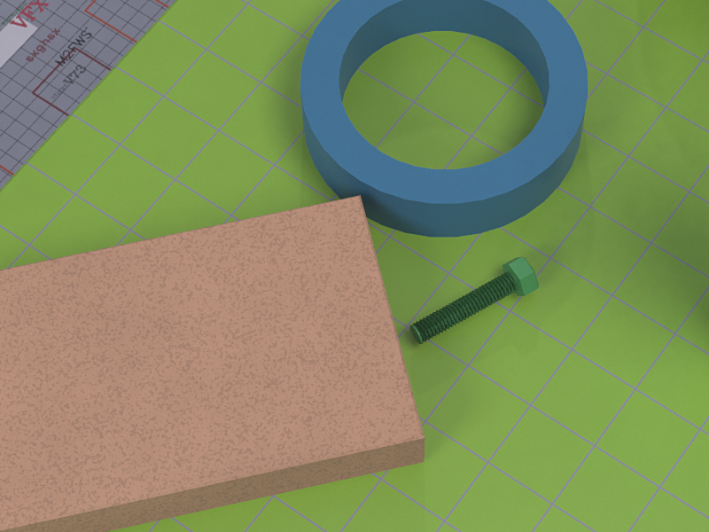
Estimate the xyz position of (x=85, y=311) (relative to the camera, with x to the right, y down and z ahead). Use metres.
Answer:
(-0.092, 0.016, 0.681)

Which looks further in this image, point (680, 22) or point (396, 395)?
point (680, 22)

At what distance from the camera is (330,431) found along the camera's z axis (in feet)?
2.159

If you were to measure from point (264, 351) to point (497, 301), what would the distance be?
0.086m

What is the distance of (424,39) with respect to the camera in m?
0.758

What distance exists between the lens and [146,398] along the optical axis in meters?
0.665

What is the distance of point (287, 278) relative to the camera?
2.249 feet

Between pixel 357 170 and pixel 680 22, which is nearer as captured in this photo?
pixel 357 170

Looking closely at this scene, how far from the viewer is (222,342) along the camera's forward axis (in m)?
0.674

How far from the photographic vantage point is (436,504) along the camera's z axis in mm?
669

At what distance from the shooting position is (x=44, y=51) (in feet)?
4.911

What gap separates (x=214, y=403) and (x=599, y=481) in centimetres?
13.2

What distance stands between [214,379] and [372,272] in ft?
0.218

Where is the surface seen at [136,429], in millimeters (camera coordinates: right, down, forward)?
(-72, 54, 660)

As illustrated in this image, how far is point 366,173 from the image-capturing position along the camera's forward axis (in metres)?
0.702

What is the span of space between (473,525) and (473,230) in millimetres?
111

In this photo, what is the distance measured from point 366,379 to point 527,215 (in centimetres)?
9.8

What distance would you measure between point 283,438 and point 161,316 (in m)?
0.062

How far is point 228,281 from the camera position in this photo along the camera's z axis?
0.685m

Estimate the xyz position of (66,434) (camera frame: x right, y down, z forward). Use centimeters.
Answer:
(-9.5, 5.6, 65.9)

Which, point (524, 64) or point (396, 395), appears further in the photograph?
point (524, 64)
